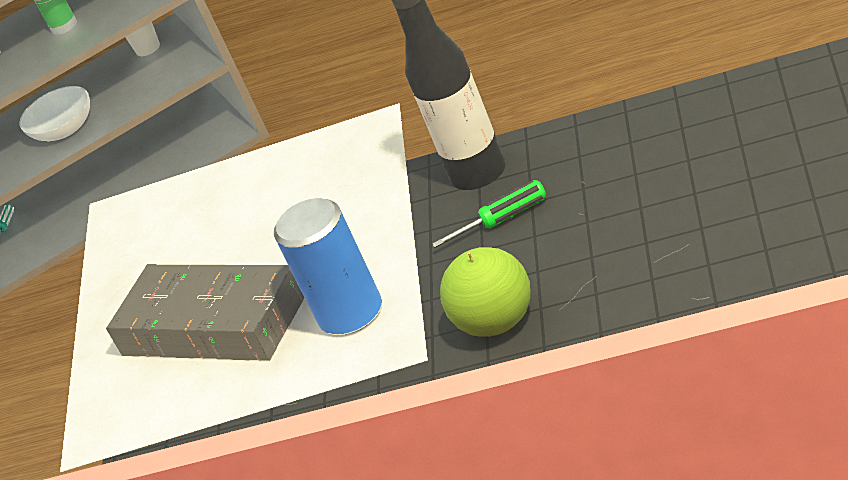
**Question:** At what distance from the camera does the screwdriver at (x=504, y=208) appear?
[A] 1.9 m [B] 3.5 m
**Answer:** A

**Question:** Is distance camera to the can at (x=328, y=266) smaller than 0.85 m?
[A] Yes [B] No
**Answer:** B

**Question:** Which one is more in the foreground, point (x=827, y=6) or the box at (x=206, y=312)?
[A] point (x=827, y=6) [B] the box at (x=206, y=312)
**Answer:** B

**Question:** Depth-wise, which is further back, point (x=550, y=117) or point (x=239, y=452)?
[A] point (x=239, y=452) [B] point (x=550, y=117)
**Answer:** B

**Question:** Would point (x=282, y=188) be more than 4 m from the camera in this shot?
[A] No [B] Yes
**Answer:** A

**Question:** Estimate the camera's range to point (x=456, y=67).
[A] 1.0 m [B] 1.8 m
**Answer:** B

**Question:** Given 1.1 m, is point (x=277, y=316) nearer the camera than that?
[A] Yes [B] No
**Answer:** B

**Question:** Need depth of point (x=517, y=294) from the camera.
[A] 4.0 m [B] 1.7 m [C] 2.6 m [D] 6.2 m
**Answer:** B

